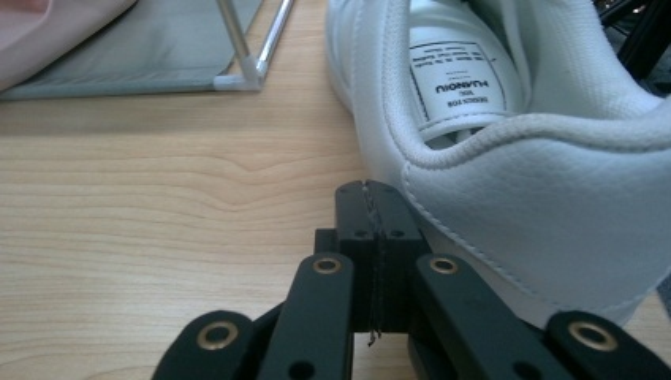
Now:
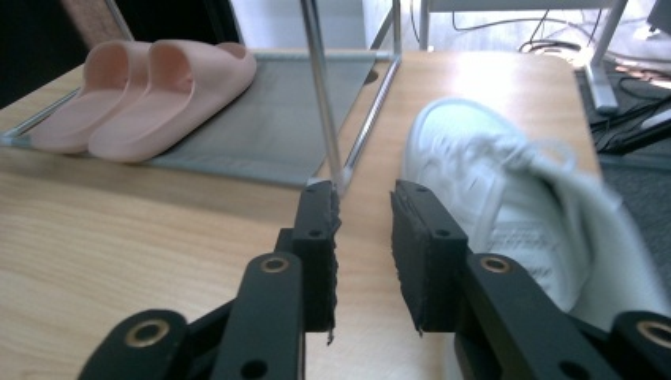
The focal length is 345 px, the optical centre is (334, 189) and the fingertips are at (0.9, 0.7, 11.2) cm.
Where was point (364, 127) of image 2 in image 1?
[276, 22]
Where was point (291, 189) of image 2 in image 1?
[199, 93]
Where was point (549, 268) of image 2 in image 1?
[485, 82]
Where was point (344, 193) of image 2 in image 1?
[260, 88]
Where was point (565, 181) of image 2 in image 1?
out of view
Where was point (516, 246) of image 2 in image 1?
[447, 64]
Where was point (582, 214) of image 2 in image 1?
[523, 29]
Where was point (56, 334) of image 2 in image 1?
out of view
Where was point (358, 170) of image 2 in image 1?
[274, 63]
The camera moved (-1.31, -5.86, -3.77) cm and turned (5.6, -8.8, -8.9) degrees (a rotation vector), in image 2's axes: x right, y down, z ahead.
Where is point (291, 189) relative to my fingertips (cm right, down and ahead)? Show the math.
Match in image 1: (199, 93)
Lens distortion: small
Without the rotation = (199, 93) rotated by (-5.6, 8.8, 8.9) degrees = (272, 117)
Disparity in y = 117 - 189 = -72 px
Pixels from centre = 117 - 189 = -72 px
Depth = (focal length * move down - pixels from centre * move ahead) / disparity = (345 * (-5.86) - (-72) * (-3.77)) / (-72) = (-2021.7 - 271.44) / (-72) = -2293.14 / (-72) = 31.8 cm
Right of the camera = (x - centre x) * depth / focal length = (291 - 334) * 31.8 / 345 = -4.0 cm
Down from the camera = (y - centre y) * depth / focal length = (189 - 189) * 31.8 / 345 = 0.0 cm
Offset = (right, down, depth) - fingertips = (-4.0, 0.0, 31.8) - (0.9, 0.7, 11.2) = (-4.9, -0.7, 20.6) cm
If I closed now, would that point be between the fingertips? no
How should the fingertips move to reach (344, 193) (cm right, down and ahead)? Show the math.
Match in image 1: (260, 88)
Lens distortion: small
Without the rotation = (260, 88) rotated by (-5.6, 8.8, 8.9) degrees = (328, 119)
Disparity in y = 119 - 193 = -74 px
Pixels from centre = 119 - 189 = -70 px
Depth = (focal length * move down - pixels from centre * move ahead) / disparity = (345 * (-5.86) - (-70) * (-3.77)) / (-74) = (-2021.7 - 263.9) / (-74) = -2285.6 / (-74) = 30.9 cm
Right of the camera = (x - centre x) * depth / focal length = (344 - 334) * 30.9 / 345 = 0.9 cm
Down from the camera = (y - centre y) * depth / focal length = (193 - 189) * 30.9 / 345 = 0.4 cm
Offset = (right, down, depth) - fingertips = (0.9, 0.4, 30.9) - (0.9, 0.7, 11.2) = (0.0, -0.3, 19.7) cm
If I closed now, would that point be between the fingertips? no
